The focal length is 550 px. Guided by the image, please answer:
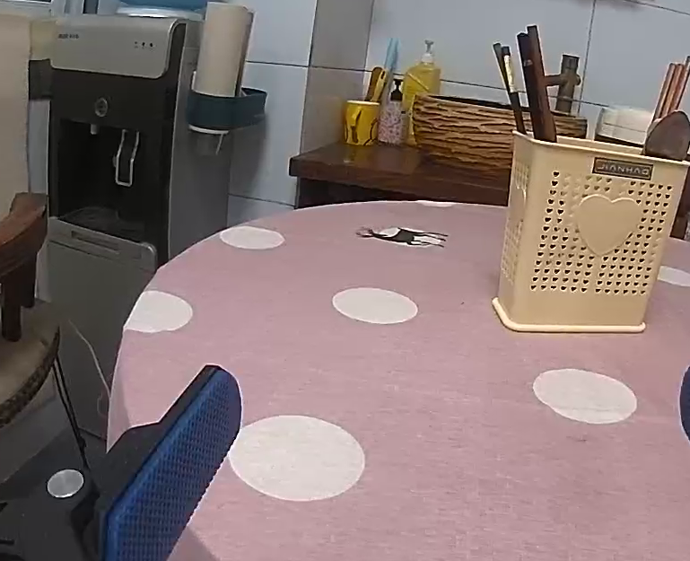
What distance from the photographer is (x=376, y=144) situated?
1.300 m

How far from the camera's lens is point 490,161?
1.009 meters

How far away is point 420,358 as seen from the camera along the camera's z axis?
381mm

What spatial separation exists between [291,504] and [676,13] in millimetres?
1463

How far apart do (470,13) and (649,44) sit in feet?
1.594

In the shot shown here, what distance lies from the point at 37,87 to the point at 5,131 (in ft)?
0.367

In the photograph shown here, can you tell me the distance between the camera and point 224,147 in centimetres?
113.8

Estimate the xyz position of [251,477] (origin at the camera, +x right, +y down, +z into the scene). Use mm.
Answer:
(-49, 96, 258)

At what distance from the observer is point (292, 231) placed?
630 millimetres

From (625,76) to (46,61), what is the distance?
1375mm

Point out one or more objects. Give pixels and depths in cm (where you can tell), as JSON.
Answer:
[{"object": "round pink polka-dot table", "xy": [423, 469], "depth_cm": 27.2}, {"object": "cream perforated utensil holder", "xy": [585, 233], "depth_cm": 39.4}, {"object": "wooden spoon", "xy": [670, 135], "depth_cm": 35.8}, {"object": "water dispenser", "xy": [127, 137]}]

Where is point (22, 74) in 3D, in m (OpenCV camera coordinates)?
(-0.661, -0.368, 0.902)

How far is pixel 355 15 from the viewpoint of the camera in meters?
1.241

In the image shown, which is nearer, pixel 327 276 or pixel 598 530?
pixel 598 530

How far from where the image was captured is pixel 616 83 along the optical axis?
48.49 inches

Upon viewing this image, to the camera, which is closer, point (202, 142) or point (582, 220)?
point (582, 220)

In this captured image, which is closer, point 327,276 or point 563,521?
point 563,521

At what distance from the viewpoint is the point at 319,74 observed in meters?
1.131
